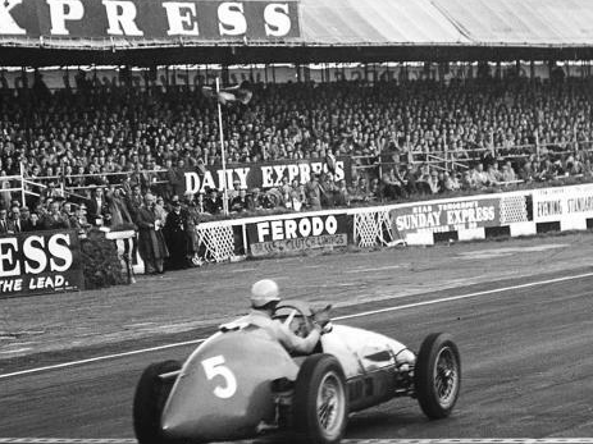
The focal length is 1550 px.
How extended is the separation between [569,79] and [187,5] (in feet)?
72.5

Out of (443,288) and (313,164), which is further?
(313,164)

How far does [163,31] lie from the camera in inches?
1524

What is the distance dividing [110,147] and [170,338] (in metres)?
19.1

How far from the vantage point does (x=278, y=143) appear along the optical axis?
43.0 m

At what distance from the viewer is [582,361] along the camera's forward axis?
51.1 ft

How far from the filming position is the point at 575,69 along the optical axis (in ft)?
191

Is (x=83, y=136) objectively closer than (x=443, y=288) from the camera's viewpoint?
No

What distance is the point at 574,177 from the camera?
47.5 meters

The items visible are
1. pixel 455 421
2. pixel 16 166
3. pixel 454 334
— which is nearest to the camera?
pixel 455 421

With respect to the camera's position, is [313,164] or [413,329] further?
[313,164]

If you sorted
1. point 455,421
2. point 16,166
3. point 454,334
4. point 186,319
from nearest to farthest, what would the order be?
1. point 455,421
2. point 454,334
3. point 186,319
4. point 16,166

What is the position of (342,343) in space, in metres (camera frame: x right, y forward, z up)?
(0.36, 12.15, -0.95)

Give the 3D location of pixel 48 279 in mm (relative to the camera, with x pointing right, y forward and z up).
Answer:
(-4634, 28833, -1074)

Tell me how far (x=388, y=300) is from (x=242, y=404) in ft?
46.9

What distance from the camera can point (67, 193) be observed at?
35.0 meters

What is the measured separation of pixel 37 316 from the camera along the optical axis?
25.1 meters

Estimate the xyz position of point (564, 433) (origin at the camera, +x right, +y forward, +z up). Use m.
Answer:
(1.99, 11.54, -1.57)

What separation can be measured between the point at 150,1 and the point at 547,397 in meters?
26.6

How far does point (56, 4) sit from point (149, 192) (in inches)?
226

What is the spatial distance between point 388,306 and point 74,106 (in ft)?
62.1

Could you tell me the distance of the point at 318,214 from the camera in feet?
121

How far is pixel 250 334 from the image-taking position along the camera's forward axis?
11365 millimetres
